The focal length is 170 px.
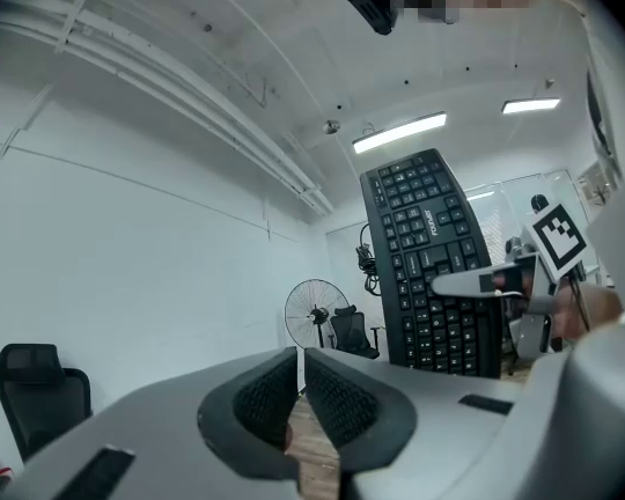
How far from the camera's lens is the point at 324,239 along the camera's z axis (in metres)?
2.982

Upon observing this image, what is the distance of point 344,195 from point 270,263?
188.0 cm

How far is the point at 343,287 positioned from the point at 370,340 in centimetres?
94.2

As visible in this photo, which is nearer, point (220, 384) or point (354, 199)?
point (220, 384)

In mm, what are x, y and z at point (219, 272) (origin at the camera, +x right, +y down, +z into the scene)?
(-716, 170, 1227)

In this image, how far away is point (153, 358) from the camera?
2.060 feet

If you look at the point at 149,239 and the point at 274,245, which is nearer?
the point at 149,239

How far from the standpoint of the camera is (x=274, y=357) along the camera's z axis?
0.087 m

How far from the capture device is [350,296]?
2.712m

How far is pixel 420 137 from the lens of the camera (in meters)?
2.418

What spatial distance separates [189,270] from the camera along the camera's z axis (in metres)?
1.005

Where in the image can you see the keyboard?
[428,263]

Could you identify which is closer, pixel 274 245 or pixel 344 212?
pixel 274 245

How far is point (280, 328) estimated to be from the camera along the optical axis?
1.703 m

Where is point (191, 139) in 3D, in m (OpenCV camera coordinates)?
(-1.057, -1.011, 1.218)

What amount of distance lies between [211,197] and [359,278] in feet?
7.593

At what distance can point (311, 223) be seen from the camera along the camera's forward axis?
122.45 inches

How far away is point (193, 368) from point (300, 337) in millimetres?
1335
